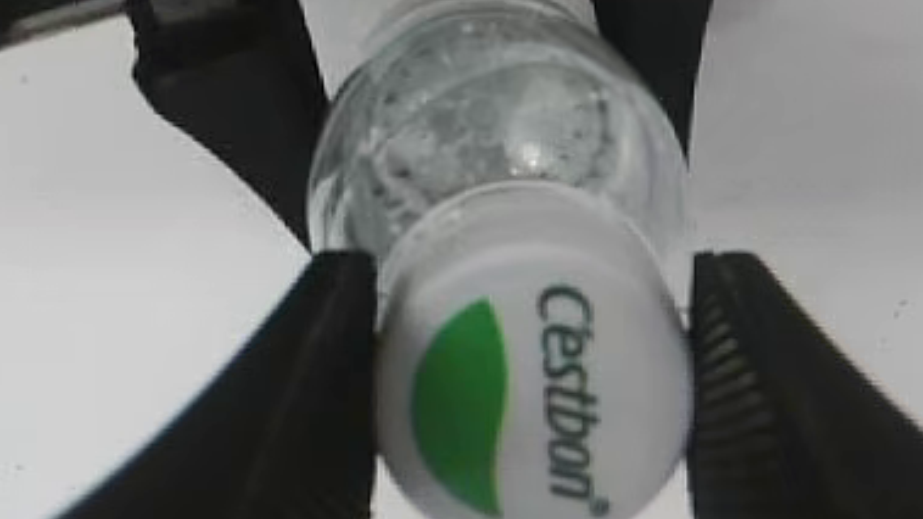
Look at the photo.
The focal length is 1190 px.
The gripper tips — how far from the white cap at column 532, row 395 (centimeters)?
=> Looks like 1.2 centimeters.
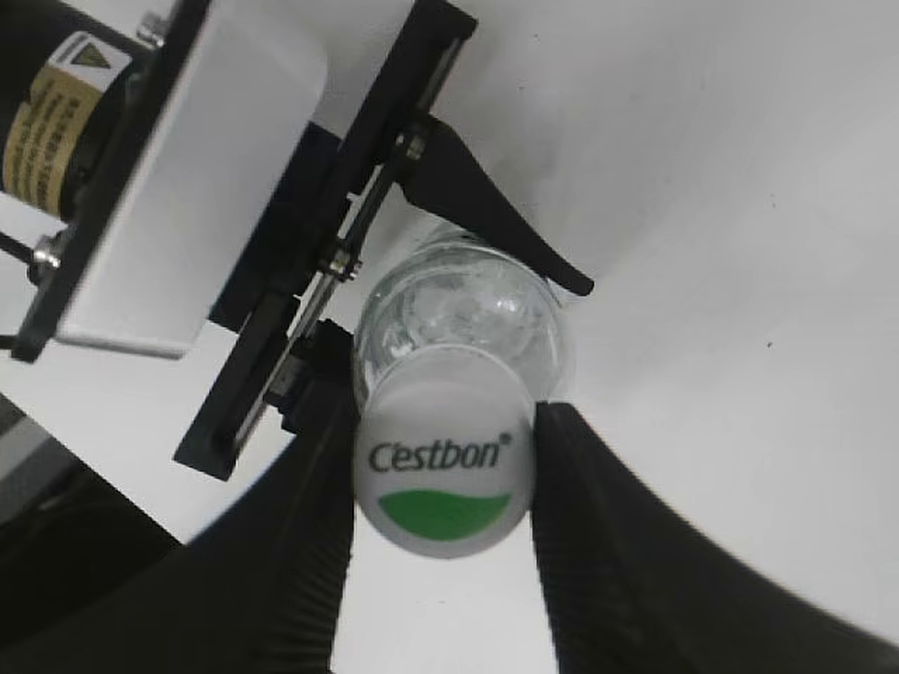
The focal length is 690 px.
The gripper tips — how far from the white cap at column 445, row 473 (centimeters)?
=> Looks like 1.3 centimeters.
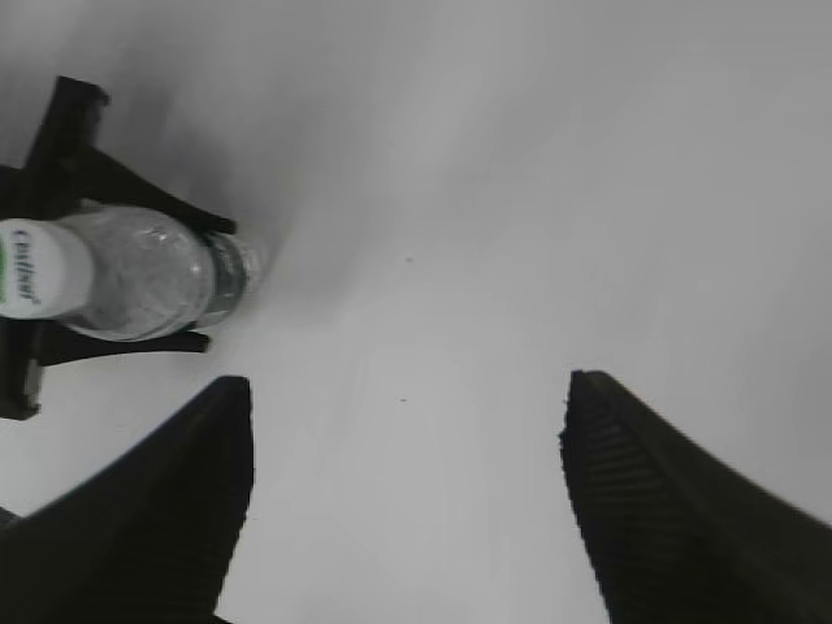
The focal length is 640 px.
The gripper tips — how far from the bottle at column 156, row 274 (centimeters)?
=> Looks like 17.6 centimeters.
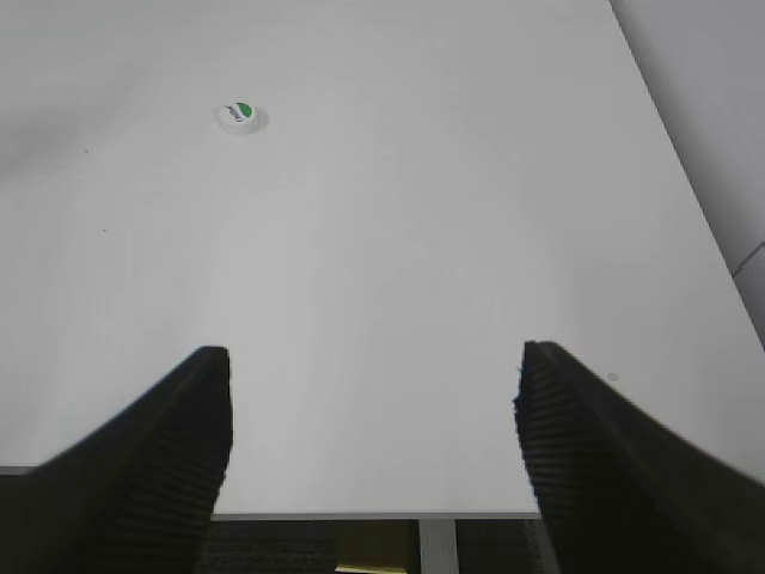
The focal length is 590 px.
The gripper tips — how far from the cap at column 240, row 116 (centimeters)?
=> Looks like 40.9 centimeters.
